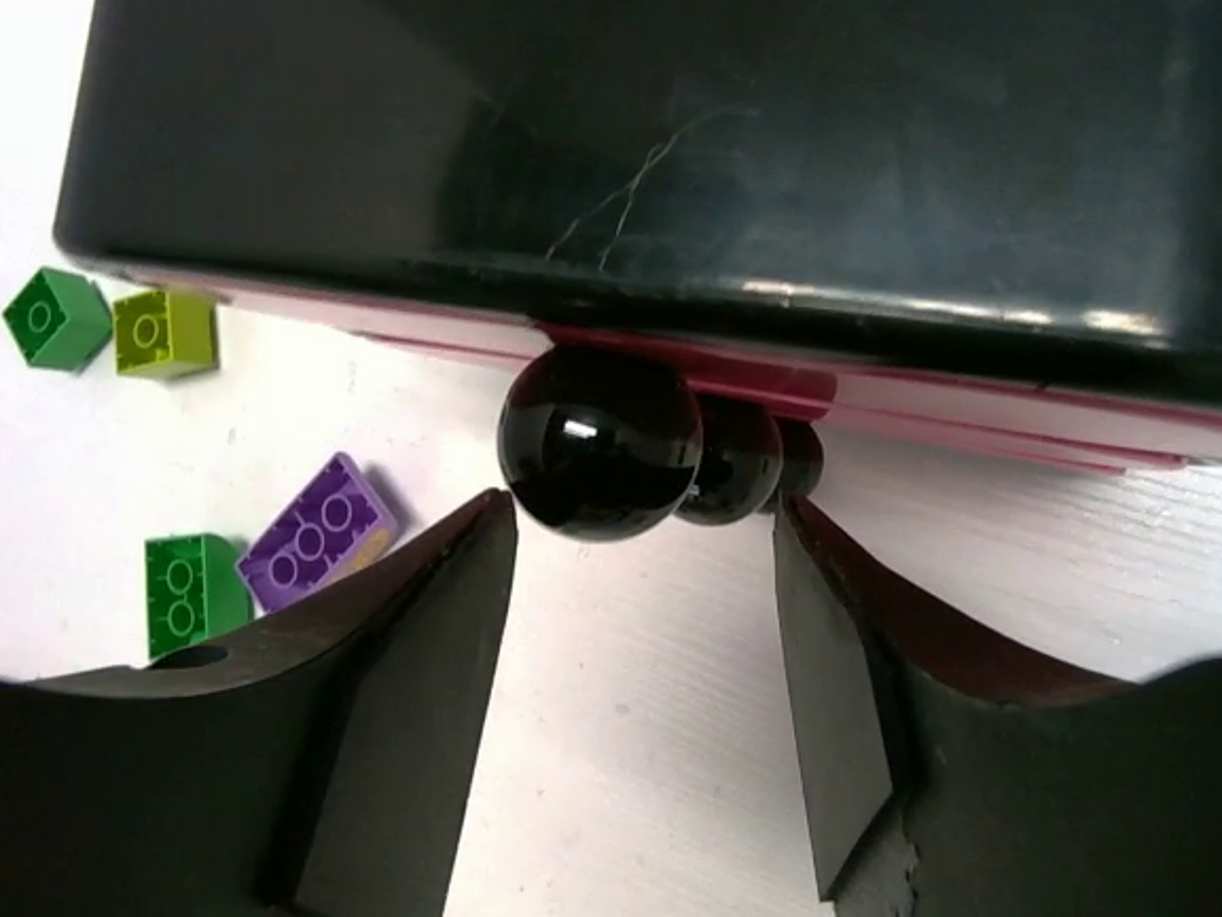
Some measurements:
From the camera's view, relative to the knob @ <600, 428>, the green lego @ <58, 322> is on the left.
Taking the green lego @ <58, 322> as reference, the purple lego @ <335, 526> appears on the right side in the photo.
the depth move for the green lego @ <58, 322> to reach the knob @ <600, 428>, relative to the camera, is closer
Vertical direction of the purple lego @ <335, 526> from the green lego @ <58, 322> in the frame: down
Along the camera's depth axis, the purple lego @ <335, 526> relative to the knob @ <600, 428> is farther.
